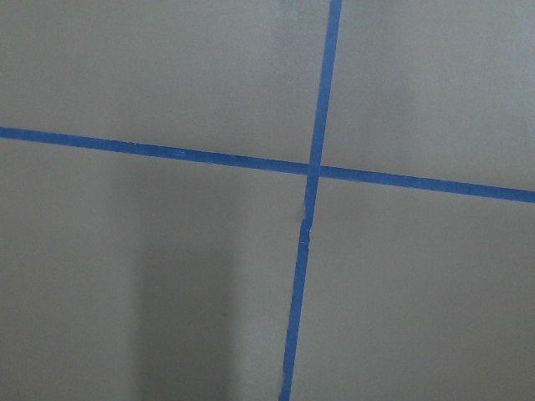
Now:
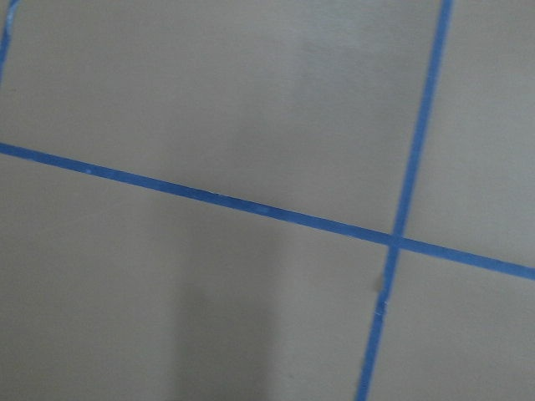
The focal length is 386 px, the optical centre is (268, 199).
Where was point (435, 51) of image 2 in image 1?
out of view
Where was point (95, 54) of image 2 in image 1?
out of view
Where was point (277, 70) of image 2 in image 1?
out of view
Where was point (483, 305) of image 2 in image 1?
[333, 186]
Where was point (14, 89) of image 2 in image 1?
out of view
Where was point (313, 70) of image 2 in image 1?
out of view
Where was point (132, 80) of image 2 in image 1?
out of view
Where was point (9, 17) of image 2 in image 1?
out of view
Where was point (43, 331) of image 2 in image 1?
out of view
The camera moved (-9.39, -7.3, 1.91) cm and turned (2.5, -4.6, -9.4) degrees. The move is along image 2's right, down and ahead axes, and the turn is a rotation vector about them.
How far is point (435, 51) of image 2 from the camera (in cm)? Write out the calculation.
Match in image 1: out of view, so can't triangulate
Depth ≈ 33.4 cm
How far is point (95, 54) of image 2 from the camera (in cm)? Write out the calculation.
Match in image 1: out of view, so can't triangulate
Depth ≈ 36.6 cm
